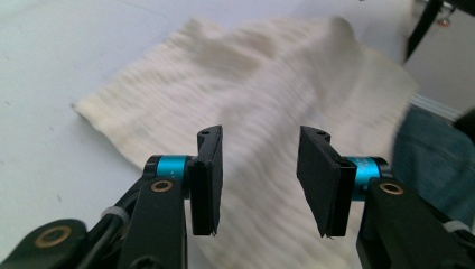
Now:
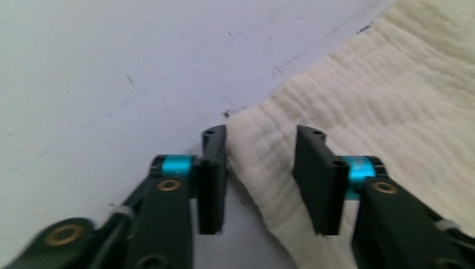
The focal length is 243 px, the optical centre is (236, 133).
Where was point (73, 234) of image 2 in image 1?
on the gripper
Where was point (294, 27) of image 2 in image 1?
[118, 56]
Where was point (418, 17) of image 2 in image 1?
[185, 37]
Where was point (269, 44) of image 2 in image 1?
[102, 68]
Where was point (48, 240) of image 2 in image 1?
on the gripper
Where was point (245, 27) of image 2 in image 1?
[87, 62]
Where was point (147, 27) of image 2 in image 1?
[18, 74]
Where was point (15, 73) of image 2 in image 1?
out of view
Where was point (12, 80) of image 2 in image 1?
out of view
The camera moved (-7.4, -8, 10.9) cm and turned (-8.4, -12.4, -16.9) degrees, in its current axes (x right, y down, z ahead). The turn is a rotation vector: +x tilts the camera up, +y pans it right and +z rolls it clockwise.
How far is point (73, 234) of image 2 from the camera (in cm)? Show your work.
Same point in image 1: it moves with the camera, so can't triangulate
Estimated depth ≈ 5.2 cm
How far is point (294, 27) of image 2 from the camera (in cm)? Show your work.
Same point in image 1: (118, 56)
Lens distortion: small
With the camera's turn undone = (118, 56) rotated by (8.4, 12.4, 16.9) degrees = (203, -2)
Disparity in x = 203 − 294 = -91 px
Pixels from centre = 203 − 236 = -33 px
Depth = (focal length × move right − pixels from centre × move ahead) / disparity = (243 × (-7.4) − (-33) × 10.9) / (-91) = (-1798.2 − (-359.7)) / (-91) = -1438.5 / (-91) = 15.8 cm
